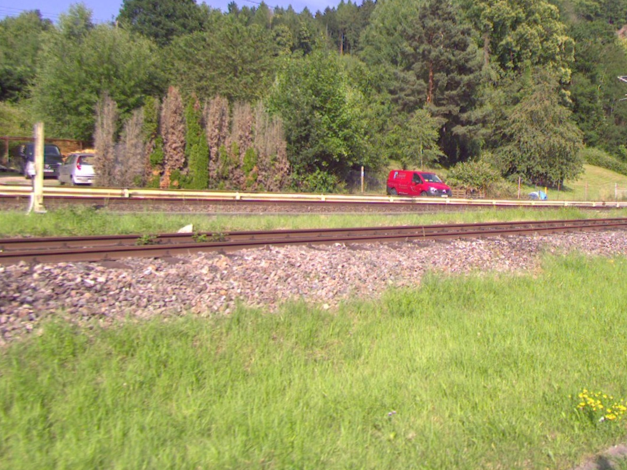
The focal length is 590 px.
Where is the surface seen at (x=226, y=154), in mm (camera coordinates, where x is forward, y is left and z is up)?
(25370, 3644, 3323)

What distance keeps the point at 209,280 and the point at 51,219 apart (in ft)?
14.5

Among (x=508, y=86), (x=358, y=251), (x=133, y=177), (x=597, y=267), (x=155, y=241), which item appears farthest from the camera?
(x=508, y=86)

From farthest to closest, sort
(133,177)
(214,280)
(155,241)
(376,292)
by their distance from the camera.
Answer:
(133,177) → (155,241) → (376,292) → (214,280)

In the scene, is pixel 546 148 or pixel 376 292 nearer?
pixel 376 292

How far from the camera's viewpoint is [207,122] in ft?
82.7

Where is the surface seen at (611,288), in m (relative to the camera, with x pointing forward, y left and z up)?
(8.09, -4.28, -0.75)

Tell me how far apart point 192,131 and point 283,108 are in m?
5.20

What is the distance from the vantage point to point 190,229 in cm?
961

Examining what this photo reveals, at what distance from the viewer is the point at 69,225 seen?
9.78 m

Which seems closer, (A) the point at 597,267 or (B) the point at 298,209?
(A) the point at 597,267

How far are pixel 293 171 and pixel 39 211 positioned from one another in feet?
56.6

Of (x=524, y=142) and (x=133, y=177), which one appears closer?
(x=133, y=177)

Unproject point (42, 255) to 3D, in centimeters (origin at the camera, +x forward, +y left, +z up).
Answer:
(645, 278, -20)

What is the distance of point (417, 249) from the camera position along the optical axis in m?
8.47

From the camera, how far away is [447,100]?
54.9 m

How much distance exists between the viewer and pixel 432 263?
8210 millimetres

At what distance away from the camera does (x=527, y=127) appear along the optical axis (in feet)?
205

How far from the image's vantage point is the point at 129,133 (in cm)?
2308

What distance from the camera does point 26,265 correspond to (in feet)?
19.9

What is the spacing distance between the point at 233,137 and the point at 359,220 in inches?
553

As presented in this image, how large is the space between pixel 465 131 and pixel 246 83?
22623 mm

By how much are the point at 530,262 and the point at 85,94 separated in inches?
1358
